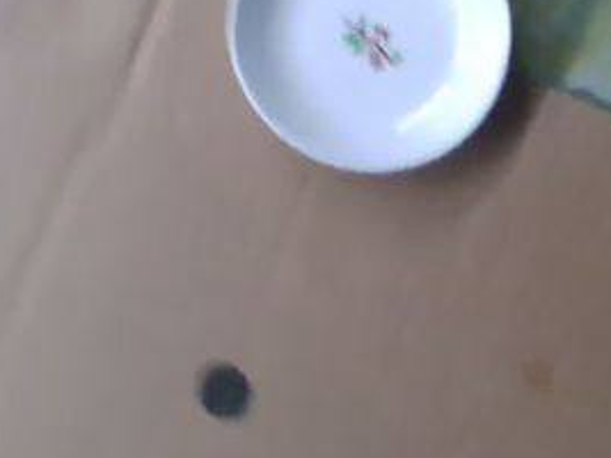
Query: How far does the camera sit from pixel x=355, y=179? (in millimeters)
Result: Around 393 millimeters.
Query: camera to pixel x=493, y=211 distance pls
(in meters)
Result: Around 0.387 meters.
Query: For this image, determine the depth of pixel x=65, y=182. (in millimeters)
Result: Around 405 millimeters.
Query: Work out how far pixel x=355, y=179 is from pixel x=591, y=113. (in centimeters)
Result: Around 9.2 centimeters.
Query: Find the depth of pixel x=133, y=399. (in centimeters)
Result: Around 40.7 centimeters.
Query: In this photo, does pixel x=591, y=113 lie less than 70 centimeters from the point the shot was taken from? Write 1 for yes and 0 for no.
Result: 1
